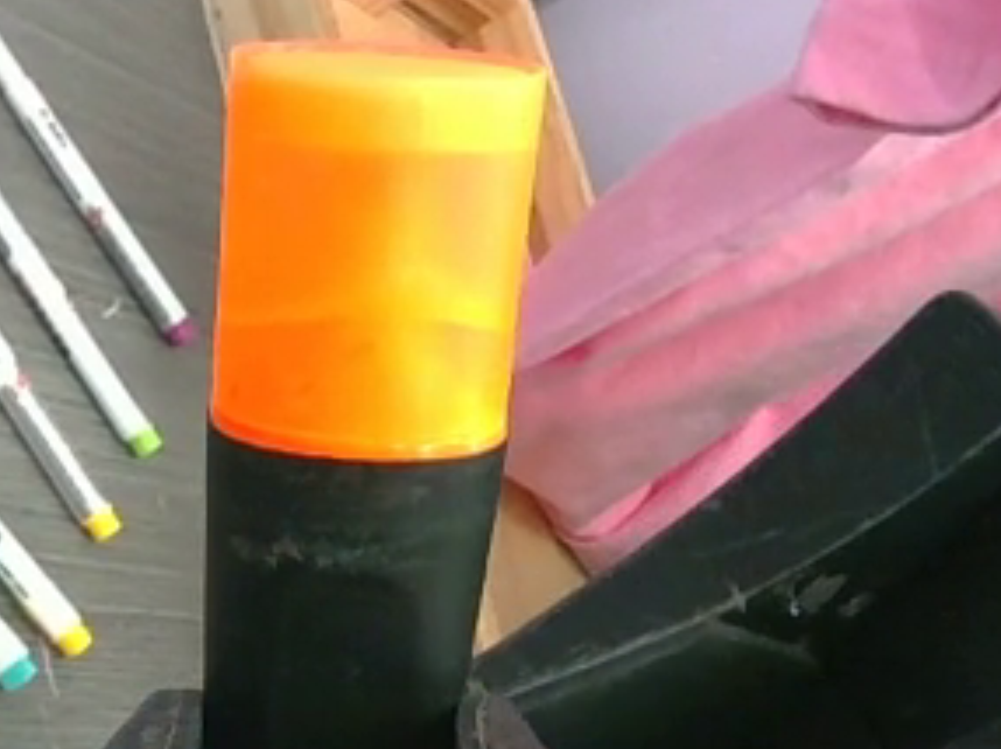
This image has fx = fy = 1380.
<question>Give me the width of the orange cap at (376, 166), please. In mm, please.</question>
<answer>25</answer>
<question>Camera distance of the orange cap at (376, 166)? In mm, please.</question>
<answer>106</answer>
